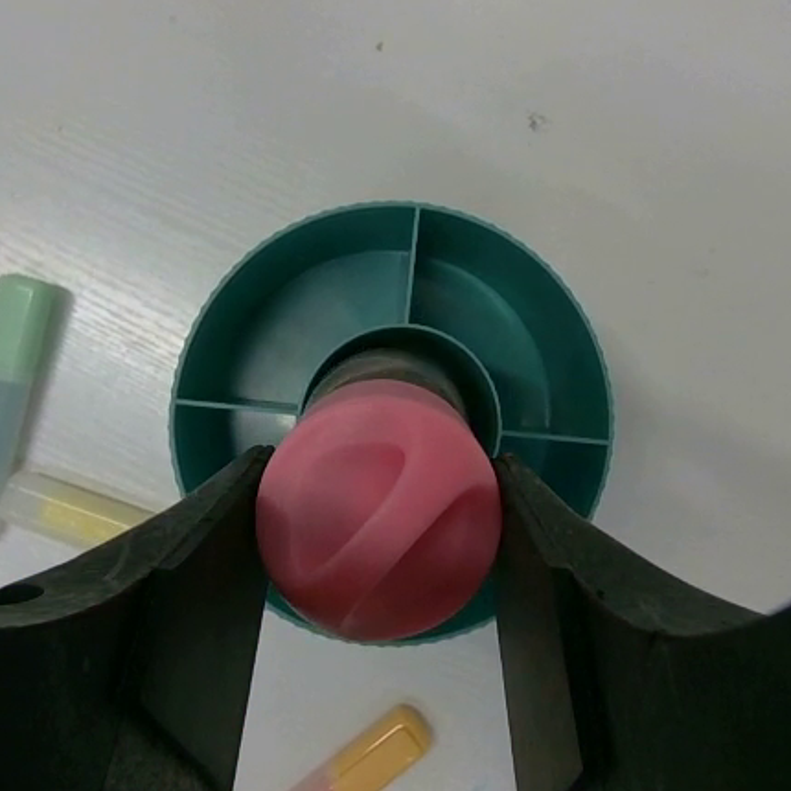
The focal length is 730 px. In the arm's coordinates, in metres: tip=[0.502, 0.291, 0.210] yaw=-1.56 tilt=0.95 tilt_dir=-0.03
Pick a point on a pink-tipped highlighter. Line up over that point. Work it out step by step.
Pink-tipped highlighter: at (379, 493)
Going straight down, the gripper lands at: (381, 466)
Offset right in the picture: about -0.001 m
Offset up in the picture: about -0.003 m
Picture right, in the arm's axes = (cos(yaw), sin(yaw)) = (cos(-1.56), sin(-1.56)) = (0.011, -1.000)
Picture up, in the arm's axes = (-sin(yaw), cos(yaw)) = (1.000, 0.011)
Move = offset right * picture right + offset up * picture up = -0.001 * (0.011, -1.000) + (-0.003) * (1.000, 0.011) = (-0.003, 0.001) m
Target = tip + move = (0.502, 0.291) + (-0.003, 0.001) = (0.499, 0.292) m
Length of the move = sqrt((-0.003)^2 + 0.001^2) = 0.003 m
Lined up to begin with (within 0.02 m)? 0.003 < 0.02, so yes
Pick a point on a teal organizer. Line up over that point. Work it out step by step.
Teal organizer: at (527, 324)
Going straight down, the gripper lands at: (381, 466)
Offset right in the picture: about 0.058 m
Offset up in the picture: about 0.048 m
Picture right, in the arm's axes = (cos(yaw), sin(yaw)) = (cos(-1.56), sin(-1.56)) = (0.011, -1.000)
Picture up, in the arm's axes = (-sin(yaw), cos(yaw)) = (1.000, 0.011)
Move = offset right * picture right + offset up * picture up = 0.058 * (0.011, -1.000) + 0.048 * (1.000, 0.011) = (0.049, -0.057) m
Target = tip + move = (0.502, 0.291) + (0.049, -0.057) = (0.551, 0.234) m
Length of the move = sqrt(0.049^2 + (-0.057)^2) = 0.075 m
Lined up to begin with (within 0.02 m)? 0.075 >= 0.02, so no
